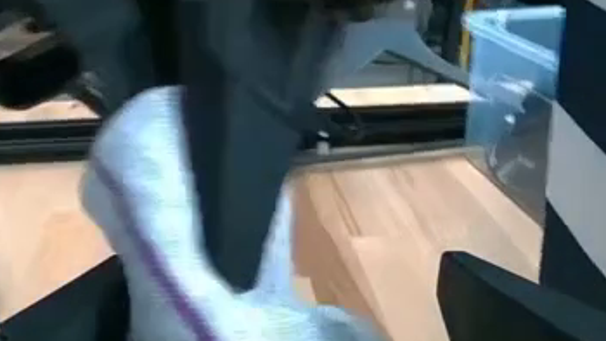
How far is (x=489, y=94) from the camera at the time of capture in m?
0.558

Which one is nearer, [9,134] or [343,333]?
[343,333]

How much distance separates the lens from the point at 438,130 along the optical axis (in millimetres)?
655

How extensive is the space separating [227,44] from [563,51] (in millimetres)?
278

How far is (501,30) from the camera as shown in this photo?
0.531 meters

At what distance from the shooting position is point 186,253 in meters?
0.088

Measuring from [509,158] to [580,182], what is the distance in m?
0.237

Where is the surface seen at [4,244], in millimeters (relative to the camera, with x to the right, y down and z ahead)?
(-250, 62, 442)

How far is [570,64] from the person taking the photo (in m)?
0.314

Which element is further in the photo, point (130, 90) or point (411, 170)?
point (411, 170)

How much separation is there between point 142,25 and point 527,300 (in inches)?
3.26

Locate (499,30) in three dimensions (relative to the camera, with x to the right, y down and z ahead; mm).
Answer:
(177, -128, 532)

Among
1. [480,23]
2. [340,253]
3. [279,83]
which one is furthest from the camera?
[480,23]

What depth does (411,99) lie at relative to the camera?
739mm

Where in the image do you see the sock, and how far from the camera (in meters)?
(234, 333), 0.081 meters

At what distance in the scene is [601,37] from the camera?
27.4 centimetres

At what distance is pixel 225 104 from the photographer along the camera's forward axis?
9.4cm
